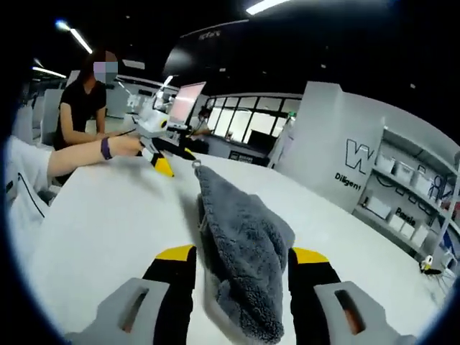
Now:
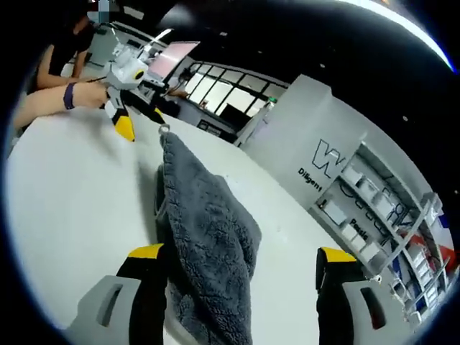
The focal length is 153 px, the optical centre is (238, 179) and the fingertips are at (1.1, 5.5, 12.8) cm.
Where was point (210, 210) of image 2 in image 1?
[242, 216]
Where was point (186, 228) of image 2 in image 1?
[223, 229]
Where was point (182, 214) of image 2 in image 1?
[219, 220]
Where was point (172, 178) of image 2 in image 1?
[209, 197]
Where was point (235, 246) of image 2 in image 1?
[264, 239]
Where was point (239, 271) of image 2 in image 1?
[270, 259]
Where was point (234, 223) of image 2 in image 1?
[262, 222]
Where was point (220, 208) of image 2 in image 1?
[249, 213]
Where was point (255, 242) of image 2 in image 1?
[285, 237]
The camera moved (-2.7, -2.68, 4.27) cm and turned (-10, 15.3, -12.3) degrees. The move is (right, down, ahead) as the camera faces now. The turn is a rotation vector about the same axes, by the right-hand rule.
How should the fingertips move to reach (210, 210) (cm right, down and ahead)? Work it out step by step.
In image 1: (242, 216)
Lens distortion: small
Without the rotation = (242, 216) rotated by (10, -15.3, 12.3) degrees = (196, 185)
Parallax in y = 185 - 210 = -25 px
Pixels from centre = 185 - 179 = 6 px
Depth = (focal length * move down - pixels from centre * move ahead) / parallax = (153 * (-2.68) - 6 * 4.27) / (-25) = (-410.04 - 25.62) / (-25) = -435.66 / (-25) = 17.4 cm
Right of the camera ≈ -3.2 cm
Down from the camera ≈ 3.7 cm
Offset = (right, down, depth) - fingertips = (-3.2, 3.7, 17.4) - (1.1, 5.5, 12.8) = (-4.3, -1.8, 4.6) cm
Would closing now pinch that exact spot? no
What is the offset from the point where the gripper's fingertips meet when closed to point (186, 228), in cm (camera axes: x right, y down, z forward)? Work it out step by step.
In image 1: (223, 229)
Lens distortion: small
Without the rotation = (223, 229) rotated by (10, -15.3, 12.3) degrees = (173, 194)
Parallax in y = 194 - 228 = -34 px
Pixels from centre = 194 - 179 = 15 px
Depth = (focal length * move down - pixels from centre * move ahead) / parallax = (153 * (-2.68) - 15 * 4.27) / (-34) = (-410.04 - 64.05) / (-34) = -474.09 / (-34) = 13.9 cm
Right of the camera ≈ -5.1 cm
Down from the camera ≈ 4.8 cm
Offset = (right, down, depth) - fingertips = (-5.1, 4.8, 13.9) - (1.1, 5.5, 12.8) = (-6.2, -0.7, 1.1) cm
Would closing now pinch that exact spot? no
